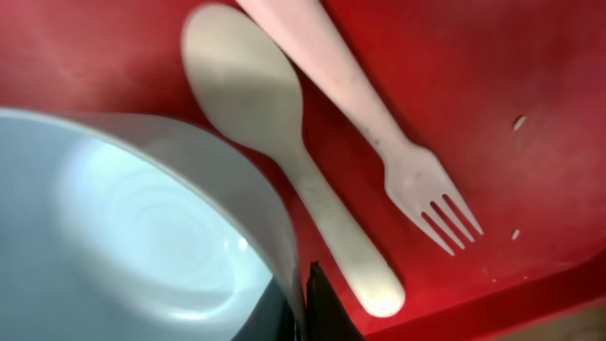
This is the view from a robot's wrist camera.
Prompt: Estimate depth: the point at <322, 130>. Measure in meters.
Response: Roughly 0.118 m

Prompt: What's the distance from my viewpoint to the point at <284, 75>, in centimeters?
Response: Roughly 10.5 cm

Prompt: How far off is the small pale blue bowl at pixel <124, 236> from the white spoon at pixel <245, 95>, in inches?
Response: Roughly 3.1 in

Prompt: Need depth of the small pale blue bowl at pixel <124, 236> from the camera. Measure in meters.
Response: Roughly 0.126 m

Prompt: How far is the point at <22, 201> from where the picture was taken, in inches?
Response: Roughly 4.2 in

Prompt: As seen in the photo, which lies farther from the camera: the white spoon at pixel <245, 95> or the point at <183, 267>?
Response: The point at <183, 267>

